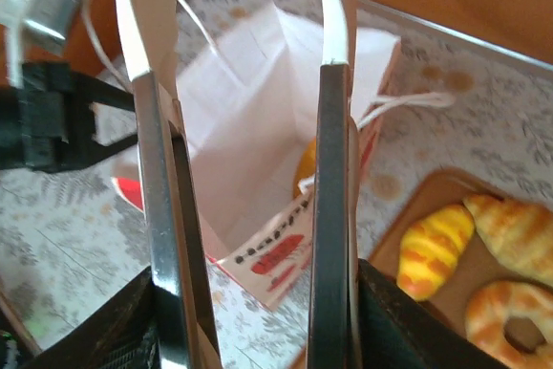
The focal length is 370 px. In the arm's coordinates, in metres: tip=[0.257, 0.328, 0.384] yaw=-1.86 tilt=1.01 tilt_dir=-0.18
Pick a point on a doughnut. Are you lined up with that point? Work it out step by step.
Doughnut: pixel (500, 301)
Spot straight below the gripper: (314, 350)
Offset right in the image ≈ 0.193 m
Offset up in the image ≈ 0.039 m
Image right, in the arm's axes = (cos(yaw), sin(yaw)) = (cos(-1.86), sin(-1.86)) = (-0.285, -0.958)
Image up, in the arm's axes = (-sin(yaw), cos(yaw)) = (0.958, -0.285)
Move = offset right × image right + offset up × image up = 0.193 × (-0.285, -0.958) + 0.039 × (0.958, -0.285) = (-0.018, -0.196) m
Goal = tip + move = (0.257, 0.328) + (-0.018, -0.196) = (0.239, 0.132) m
Length of the move = √((-0.018)² + (-0.196)²) = 0.197 m
Lined up (within 0.02 m)? 0.197 ≥ 0.02, so no
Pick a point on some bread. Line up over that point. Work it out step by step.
Bread: pixel (516, 229)
Spot straight below the gripper: (314, 350)
Offset right in the image ≈ 0.221 m
Offset up in the image ≈ 0.104 m
Image right, in the arm's axes = (cos(yaw), sin(yaw)) = (cos(-1.86), sin(-1.86)) = (-0.285, -0.958)
Image up, in the arm's axes = (-sin(yaw), cos(yaw)) = (0.958, -0.285)
Move = offset right × image right + offset up × image up = 0.221 × (-0.285, -0.958) + 0.104 × (0.958, -0.285) = (0.037, -0.241) m
Goal = tip + move = (0.257, 0.328) + (0.037, -0.241) = (0.294, 0.087) m
Length of the move = √(0.037² + (-0.241)²) = 0.244 m
Already lined up (within 0.02 m)? 0.244 ≥ 0.02, so no
